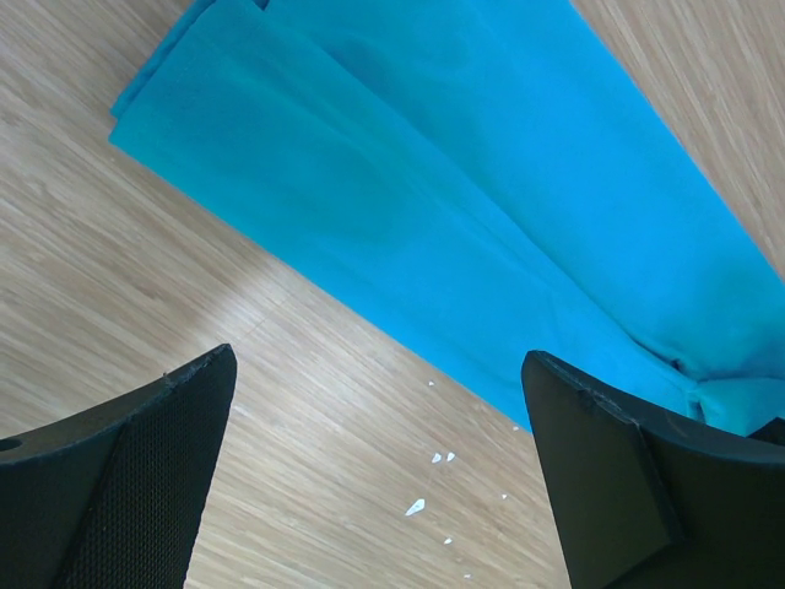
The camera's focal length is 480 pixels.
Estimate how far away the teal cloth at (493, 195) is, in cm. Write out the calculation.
Real span: about 20.5 cm
Edges: (395, 338), (599, 42)
Span in the image = sqrt((599 - 395)^2 + (338 - 42)^2) = 359 px
Distance from the camera = focal length * real span / span in the image = 480 * 20.5 / 359 = 27.4 cm
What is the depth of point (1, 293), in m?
0.222
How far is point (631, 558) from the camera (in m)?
0.086
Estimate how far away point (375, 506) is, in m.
0.327
